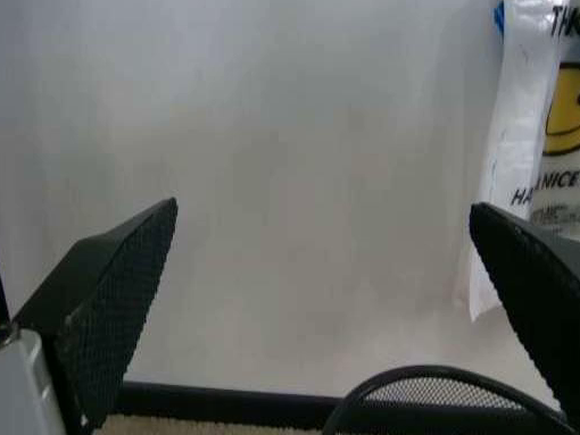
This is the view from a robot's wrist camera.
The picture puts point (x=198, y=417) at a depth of 609 millimetres.
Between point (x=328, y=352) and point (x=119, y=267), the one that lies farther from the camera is point (x=328, y=352).
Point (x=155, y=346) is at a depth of 584 millimetres.
